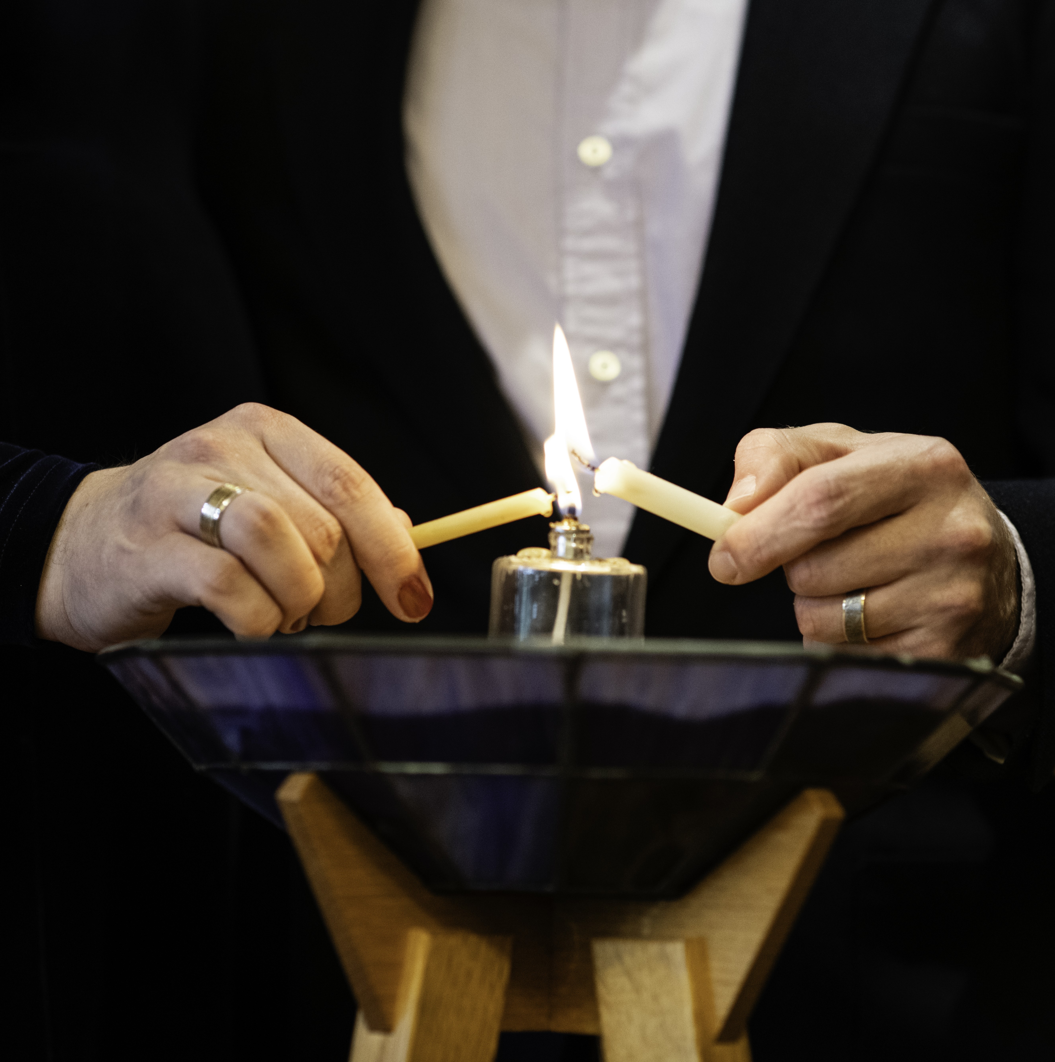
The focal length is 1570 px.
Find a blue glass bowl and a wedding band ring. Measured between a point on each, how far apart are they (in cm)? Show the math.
Blue glass bowl: at (559, 743), depth ≈ 40.4 cm
Wedding band ring: at (217, 512), depth ≈ 48.9 cm
Difference across the image ≈ 12.1 cm
Depth difference = 48.9 - 40.4 = 8.5 cm
Distance = √(difference across the image² + depth difference²) = √(12.1² + 8.5²) = 14.8 cm
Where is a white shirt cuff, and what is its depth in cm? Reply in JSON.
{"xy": [1025, 609], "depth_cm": 58.3}
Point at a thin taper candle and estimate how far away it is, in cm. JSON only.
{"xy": [483, 517], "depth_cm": 51.2}
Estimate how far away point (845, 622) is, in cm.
53.9
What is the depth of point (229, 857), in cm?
77.6
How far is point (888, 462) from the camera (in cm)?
52.3
